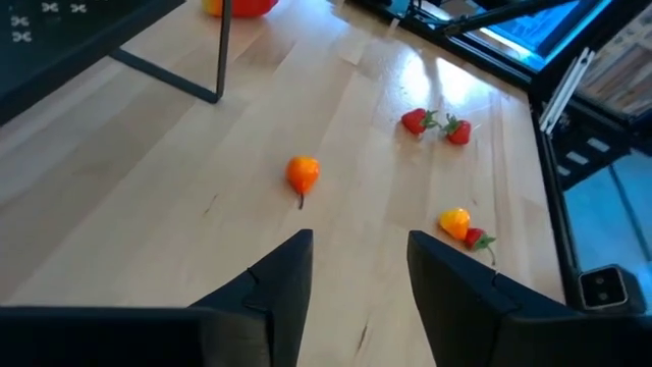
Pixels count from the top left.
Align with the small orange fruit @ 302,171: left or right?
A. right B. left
B
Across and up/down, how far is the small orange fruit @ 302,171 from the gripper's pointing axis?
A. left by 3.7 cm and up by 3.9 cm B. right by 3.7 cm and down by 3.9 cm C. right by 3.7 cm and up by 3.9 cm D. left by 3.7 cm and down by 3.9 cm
D
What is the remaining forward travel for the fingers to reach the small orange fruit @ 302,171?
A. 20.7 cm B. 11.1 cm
A
